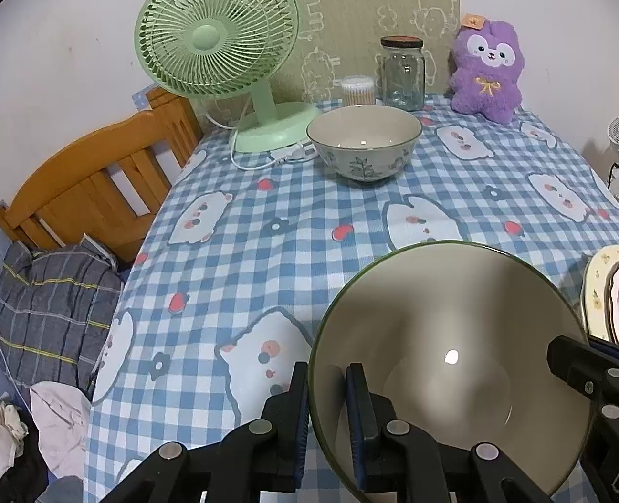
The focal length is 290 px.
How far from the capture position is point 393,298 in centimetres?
13.5

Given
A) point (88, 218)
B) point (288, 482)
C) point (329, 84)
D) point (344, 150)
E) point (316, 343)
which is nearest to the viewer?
point (288, 482)

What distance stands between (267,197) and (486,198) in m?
0.27

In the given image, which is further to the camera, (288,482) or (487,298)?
(487,298)

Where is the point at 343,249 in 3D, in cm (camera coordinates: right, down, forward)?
(3.2, -0.2, 27.9)

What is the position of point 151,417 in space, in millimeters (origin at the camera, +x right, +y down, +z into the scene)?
(-142, 137, 199)

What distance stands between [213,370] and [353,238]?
7.00 inches

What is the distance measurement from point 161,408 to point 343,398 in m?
0.19

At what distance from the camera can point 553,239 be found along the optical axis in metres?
0.24

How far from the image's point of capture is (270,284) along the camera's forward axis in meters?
0.27

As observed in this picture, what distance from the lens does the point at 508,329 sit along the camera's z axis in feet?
0.41

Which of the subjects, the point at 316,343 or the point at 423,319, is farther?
the point at 423,319

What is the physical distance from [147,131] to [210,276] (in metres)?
0.47

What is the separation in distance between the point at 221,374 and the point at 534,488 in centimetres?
22.6

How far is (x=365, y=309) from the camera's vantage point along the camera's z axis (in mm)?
128

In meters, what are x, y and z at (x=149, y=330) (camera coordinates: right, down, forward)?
(-0.165, 0.075, 0.260)

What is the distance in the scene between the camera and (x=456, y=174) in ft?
1.09

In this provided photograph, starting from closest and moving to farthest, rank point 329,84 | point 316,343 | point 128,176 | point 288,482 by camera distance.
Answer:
1. point 288,482
2. point 316,343
3. point 329,84
4. point 128,176

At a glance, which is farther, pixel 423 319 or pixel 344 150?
pixel 344 150

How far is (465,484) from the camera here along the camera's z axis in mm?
51

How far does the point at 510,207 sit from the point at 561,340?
240 mm

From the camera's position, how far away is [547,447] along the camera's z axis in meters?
0.07

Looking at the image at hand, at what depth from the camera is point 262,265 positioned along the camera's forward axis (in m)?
0.28
